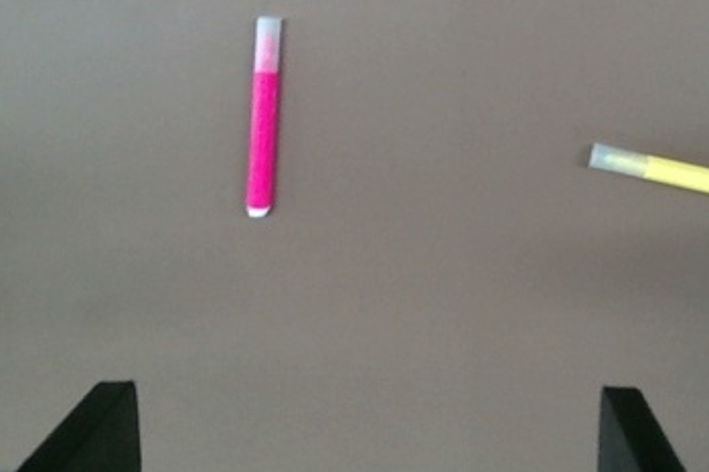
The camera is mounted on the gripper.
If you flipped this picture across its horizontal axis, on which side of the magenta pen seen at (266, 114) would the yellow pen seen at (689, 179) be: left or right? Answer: right
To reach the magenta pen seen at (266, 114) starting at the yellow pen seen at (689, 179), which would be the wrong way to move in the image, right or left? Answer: right
